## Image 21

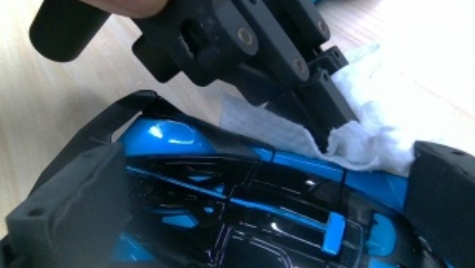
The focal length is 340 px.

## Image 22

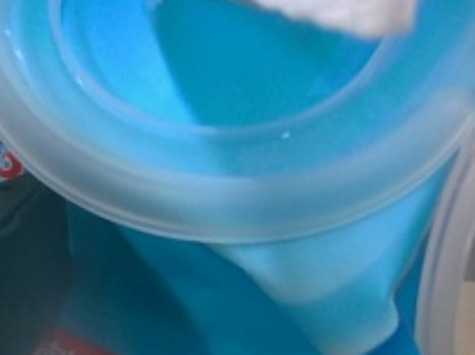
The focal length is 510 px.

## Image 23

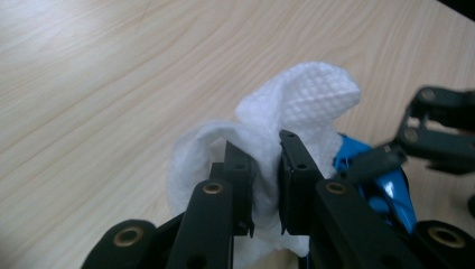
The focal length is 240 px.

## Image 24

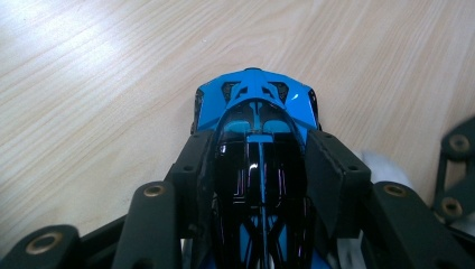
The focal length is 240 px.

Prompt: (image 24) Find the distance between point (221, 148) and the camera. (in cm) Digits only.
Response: 9.7

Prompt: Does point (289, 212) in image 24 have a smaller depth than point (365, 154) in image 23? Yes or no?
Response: yes

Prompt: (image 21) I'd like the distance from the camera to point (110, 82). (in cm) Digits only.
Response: 18.7

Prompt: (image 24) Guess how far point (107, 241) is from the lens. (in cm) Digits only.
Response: 6.4

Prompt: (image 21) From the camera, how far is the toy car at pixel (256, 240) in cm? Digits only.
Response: 8.5

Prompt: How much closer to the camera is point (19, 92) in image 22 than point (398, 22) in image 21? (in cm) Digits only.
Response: 12.0

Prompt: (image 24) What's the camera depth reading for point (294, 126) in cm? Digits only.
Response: 11.0

